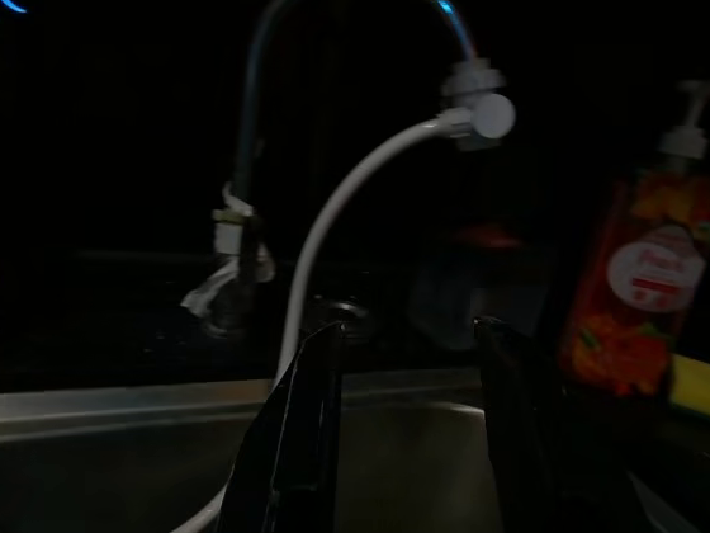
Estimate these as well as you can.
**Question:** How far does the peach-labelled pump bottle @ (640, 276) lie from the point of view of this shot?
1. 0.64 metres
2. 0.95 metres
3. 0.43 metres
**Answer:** 3

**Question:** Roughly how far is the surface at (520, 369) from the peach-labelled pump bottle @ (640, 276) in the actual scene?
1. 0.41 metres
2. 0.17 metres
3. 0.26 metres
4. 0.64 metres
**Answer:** 1

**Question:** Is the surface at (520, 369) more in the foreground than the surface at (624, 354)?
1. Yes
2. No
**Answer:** 1

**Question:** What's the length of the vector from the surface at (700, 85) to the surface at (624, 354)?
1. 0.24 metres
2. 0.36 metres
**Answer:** 1

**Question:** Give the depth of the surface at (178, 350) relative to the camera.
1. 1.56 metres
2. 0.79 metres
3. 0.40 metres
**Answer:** 3

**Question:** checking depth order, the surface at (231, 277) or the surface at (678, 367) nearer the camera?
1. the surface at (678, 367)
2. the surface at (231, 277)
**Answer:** 2

